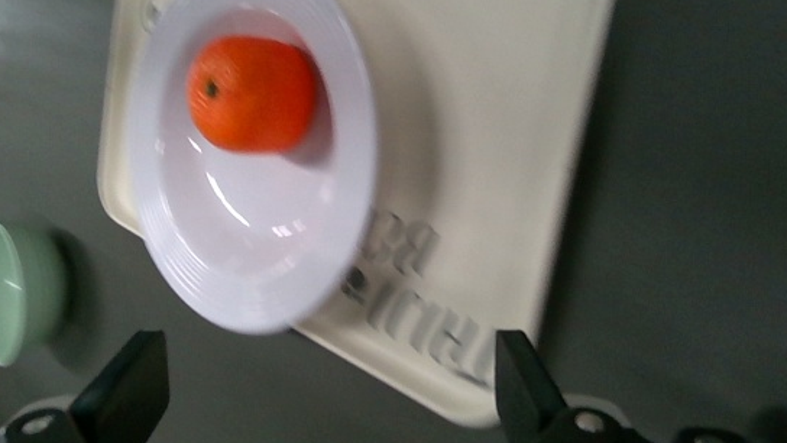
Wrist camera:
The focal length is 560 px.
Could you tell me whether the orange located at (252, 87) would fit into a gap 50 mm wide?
no

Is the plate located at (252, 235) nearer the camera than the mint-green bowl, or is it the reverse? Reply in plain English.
Looking at the plate located at (252, 235) and the mint-green bowl, what sits nearer the lens is the plate.

